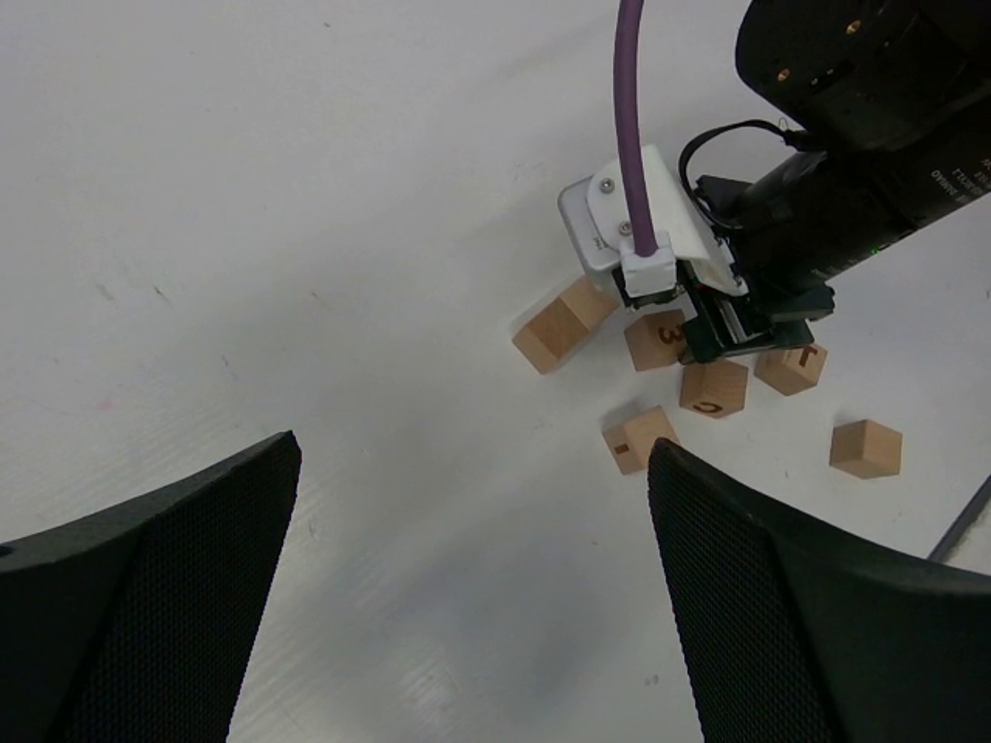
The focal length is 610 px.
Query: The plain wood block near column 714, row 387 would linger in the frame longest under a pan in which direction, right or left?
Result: Right
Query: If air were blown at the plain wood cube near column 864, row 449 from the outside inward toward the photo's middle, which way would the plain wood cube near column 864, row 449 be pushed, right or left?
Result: Left
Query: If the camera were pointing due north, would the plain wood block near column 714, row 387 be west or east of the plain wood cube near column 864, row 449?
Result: West
